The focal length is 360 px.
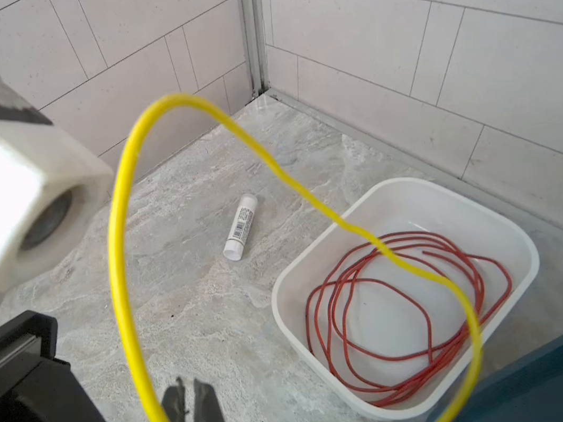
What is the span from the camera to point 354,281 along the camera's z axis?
0.463 meters

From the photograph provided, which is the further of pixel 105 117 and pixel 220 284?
pixel 105 117

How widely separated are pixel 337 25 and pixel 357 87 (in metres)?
0.097

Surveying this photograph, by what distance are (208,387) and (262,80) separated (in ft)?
2.404

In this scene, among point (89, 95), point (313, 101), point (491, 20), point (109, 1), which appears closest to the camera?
point (491, 20)

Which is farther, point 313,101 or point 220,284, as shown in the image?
point 313,101

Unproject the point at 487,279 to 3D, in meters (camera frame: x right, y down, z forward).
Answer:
(0.210, 0.068, 0.453)

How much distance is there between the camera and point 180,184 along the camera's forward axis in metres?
0.584

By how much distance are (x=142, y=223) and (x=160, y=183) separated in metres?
0.083

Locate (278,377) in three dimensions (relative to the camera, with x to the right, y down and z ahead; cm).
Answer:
(-0.8, 16.9, 40.1)

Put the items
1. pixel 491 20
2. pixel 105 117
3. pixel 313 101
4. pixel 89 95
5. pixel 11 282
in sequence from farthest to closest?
pixel 313 101, pixel 105 117, pixel 89 95, pixel 491 20, pixel 11 282

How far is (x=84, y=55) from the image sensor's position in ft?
1.609

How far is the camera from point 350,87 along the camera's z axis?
625mm

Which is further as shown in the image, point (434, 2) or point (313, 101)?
point (313, 101)

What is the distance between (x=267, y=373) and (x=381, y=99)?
1.355 feet

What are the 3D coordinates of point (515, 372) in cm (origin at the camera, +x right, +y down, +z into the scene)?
(18.0, 12.1, 34.7)

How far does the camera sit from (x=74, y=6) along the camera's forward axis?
0.451 meters

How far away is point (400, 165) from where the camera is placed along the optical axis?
58.0 cm

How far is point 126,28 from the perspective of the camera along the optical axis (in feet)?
1.707

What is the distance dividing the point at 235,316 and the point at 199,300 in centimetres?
5.2

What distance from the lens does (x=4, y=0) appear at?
38.6 cm

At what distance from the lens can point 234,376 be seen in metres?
0.400

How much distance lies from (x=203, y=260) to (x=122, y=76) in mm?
325
